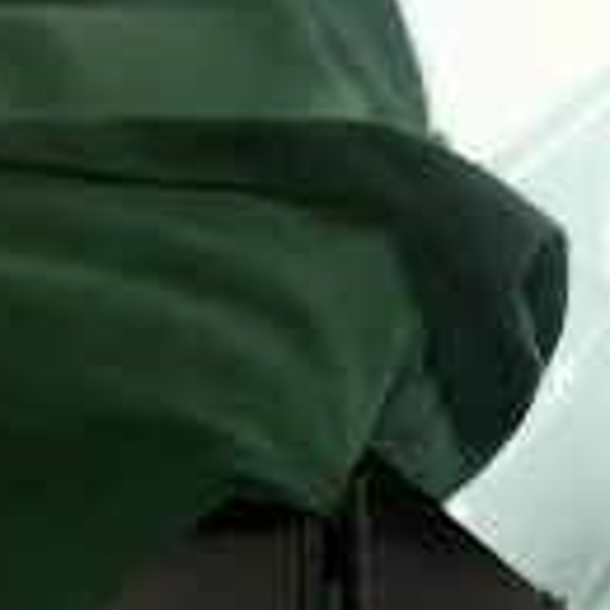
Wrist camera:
the spot at pixel (574, 293) distance to camera: 0.638 m
the spot at pixel (588, 551) distance to camera: 0.630 m
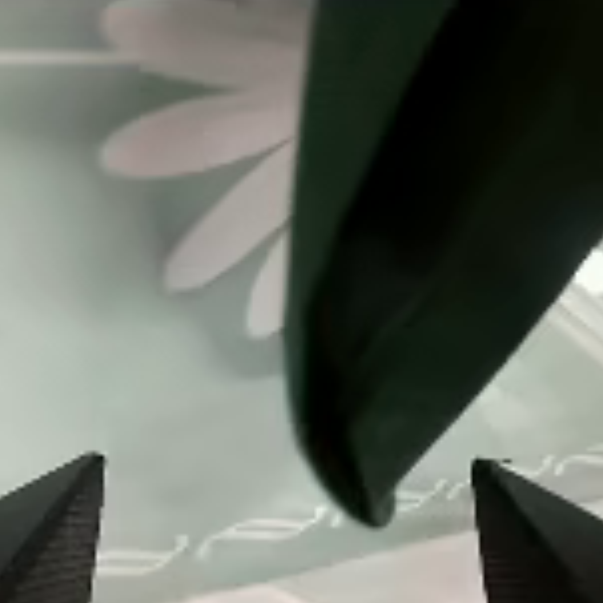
the spot at pixel (25, 421) distance to camera: 0.191 m
the spot at pixel (129, 537) distance to camera: 0.219 m
